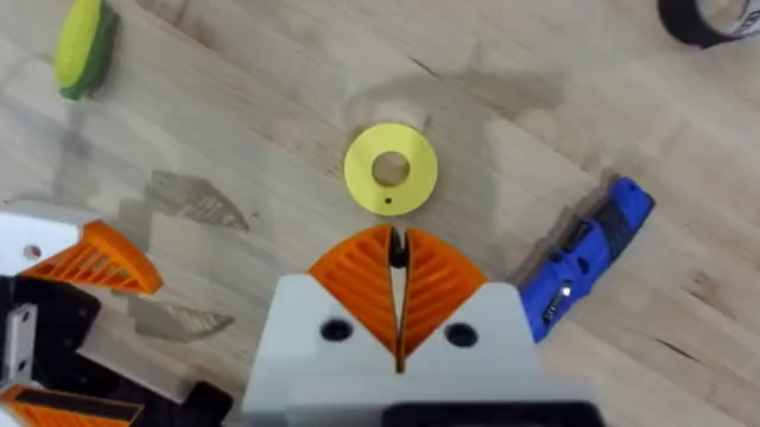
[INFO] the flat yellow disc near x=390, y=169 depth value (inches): 17
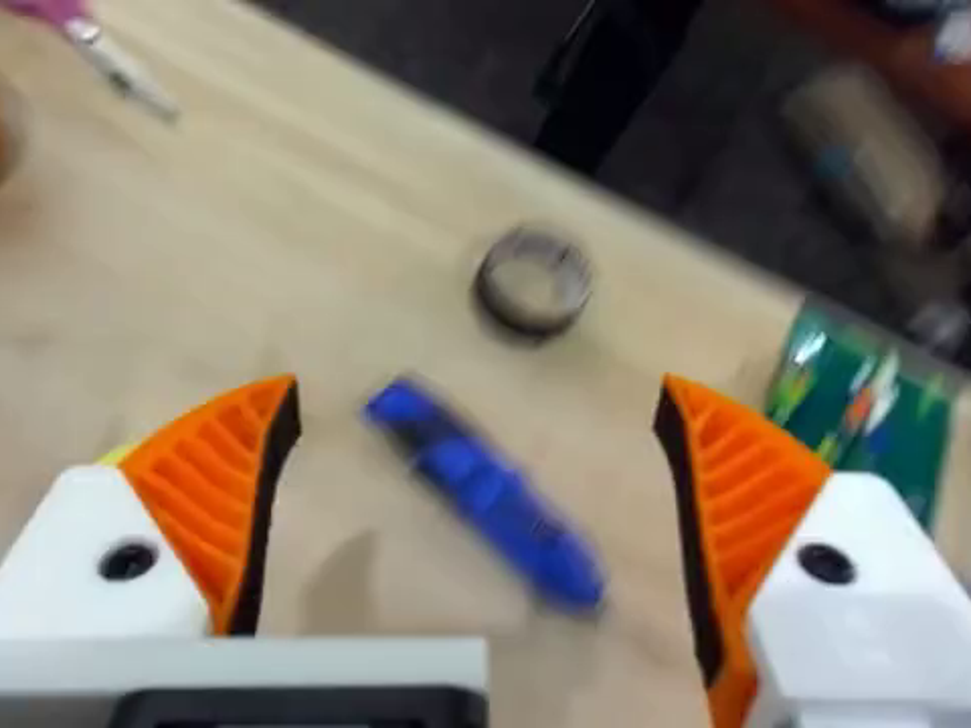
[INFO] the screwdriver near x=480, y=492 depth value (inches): 20
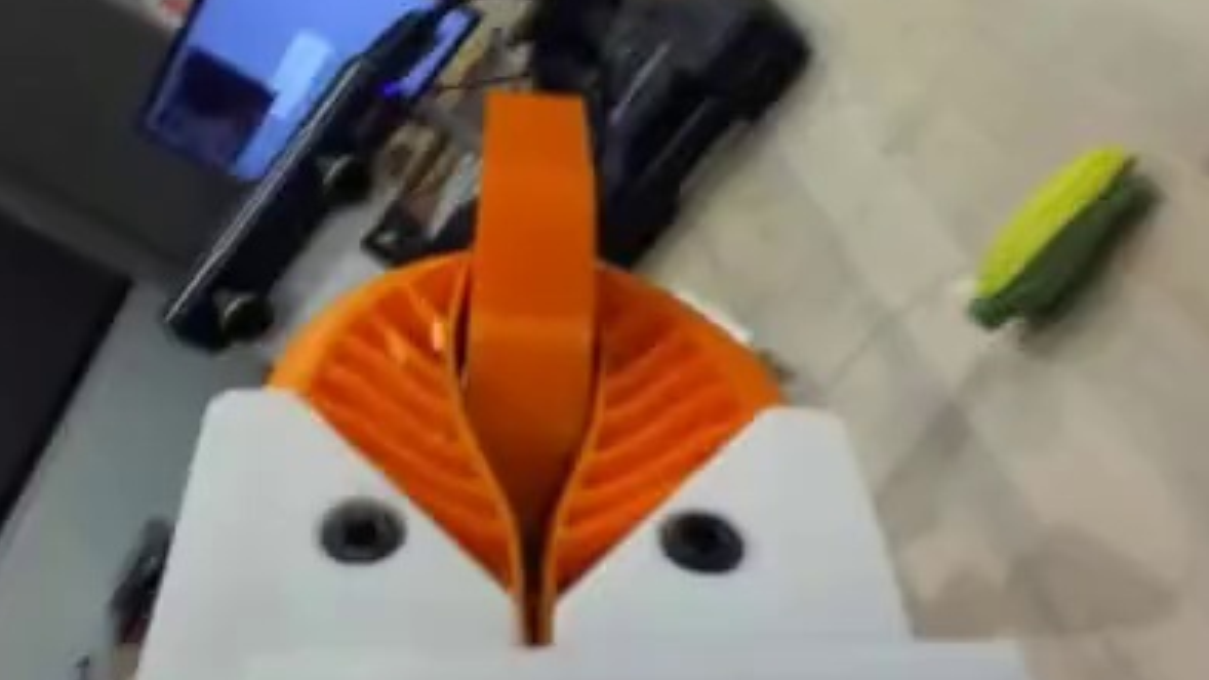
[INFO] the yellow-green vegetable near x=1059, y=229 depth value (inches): 18
